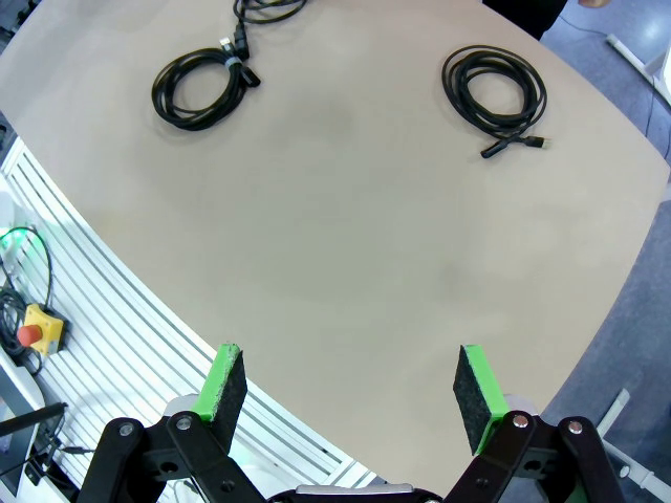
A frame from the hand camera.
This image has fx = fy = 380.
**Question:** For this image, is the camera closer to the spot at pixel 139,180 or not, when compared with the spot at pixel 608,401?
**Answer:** Yes.

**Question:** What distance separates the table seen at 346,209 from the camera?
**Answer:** 43.1 centimeters.

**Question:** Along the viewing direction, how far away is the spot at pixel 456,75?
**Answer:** 41.8 centimeters.

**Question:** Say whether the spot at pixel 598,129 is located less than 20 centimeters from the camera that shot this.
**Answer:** No.

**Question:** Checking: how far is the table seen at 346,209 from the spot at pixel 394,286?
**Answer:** 10.3 centimeters.

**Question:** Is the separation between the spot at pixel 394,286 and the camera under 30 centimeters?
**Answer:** No.

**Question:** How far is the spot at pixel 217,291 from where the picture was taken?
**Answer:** 43.6 centimeters.

